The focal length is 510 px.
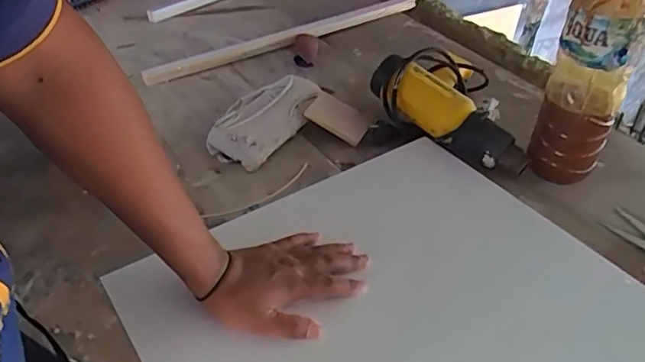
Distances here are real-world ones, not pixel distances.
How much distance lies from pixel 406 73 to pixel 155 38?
1.726ft

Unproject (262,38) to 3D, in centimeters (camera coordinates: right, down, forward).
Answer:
(-11.4, -27.1, 97.4)

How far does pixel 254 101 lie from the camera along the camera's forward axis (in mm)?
757

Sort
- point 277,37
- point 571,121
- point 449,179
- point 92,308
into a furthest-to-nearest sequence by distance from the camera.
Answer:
1. point 92,308
2. point 277,37
3. point 449,179
4. point 571,121

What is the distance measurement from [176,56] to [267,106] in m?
0.29

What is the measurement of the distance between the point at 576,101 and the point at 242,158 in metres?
0.41

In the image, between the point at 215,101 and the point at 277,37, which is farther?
the point at 277,37

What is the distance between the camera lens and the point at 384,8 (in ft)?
3.58

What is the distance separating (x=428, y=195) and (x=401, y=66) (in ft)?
0.61

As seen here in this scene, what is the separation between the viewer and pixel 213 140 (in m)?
0.69

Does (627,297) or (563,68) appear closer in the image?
(627,297)

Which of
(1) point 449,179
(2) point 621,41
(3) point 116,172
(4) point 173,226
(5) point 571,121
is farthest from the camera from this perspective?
(1) point 449,179

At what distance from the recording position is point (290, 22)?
1.05 meters

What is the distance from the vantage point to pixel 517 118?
822mm

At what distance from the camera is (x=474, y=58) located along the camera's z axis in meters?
0.91

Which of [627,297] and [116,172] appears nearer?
[116,172]

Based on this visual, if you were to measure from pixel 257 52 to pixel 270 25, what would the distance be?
0.11 meters

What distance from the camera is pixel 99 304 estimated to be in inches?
58.62

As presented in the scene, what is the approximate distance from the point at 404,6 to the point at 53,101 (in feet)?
2.99

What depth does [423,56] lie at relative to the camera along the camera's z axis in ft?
2.46

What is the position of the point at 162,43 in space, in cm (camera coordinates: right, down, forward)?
(-30.3, -26.0, 97.1)

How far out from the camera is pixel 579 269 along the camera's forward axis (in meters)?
0.58

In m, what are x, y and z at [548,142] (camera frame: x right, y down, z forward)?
(0.289, -0.049, 0.656)
